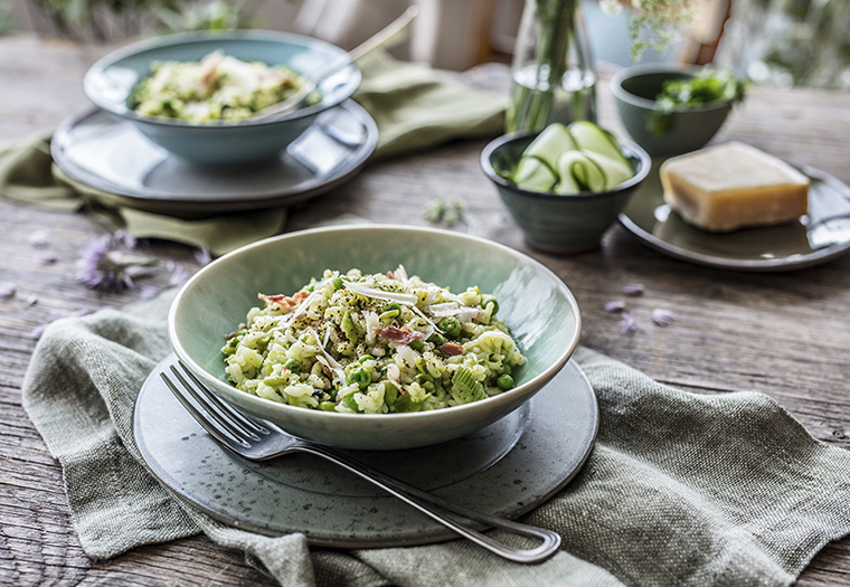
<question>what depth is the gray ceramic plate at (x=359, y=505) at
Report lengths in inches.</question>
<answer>Roughly 20.8 inches.</answer>
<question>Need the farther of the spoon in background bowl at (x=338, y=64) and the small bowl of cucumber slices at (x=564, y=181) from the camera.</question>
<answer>It's the spoon in background bowl.</answer>
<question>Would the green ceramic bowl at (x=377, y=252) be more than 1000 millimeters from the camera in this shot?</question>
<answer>no</answer>
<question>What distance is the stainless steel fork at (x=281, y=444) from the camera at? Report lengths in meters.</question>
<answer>Approximately 0.550 meters.</answer>
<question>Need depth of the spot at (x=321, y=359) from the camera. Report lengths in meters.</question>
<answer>About 0.555 meters from the camera.</answer>
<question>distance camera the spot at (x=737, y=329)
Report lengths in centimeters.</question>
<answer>Roughly 69.4 centimeters.</answer>
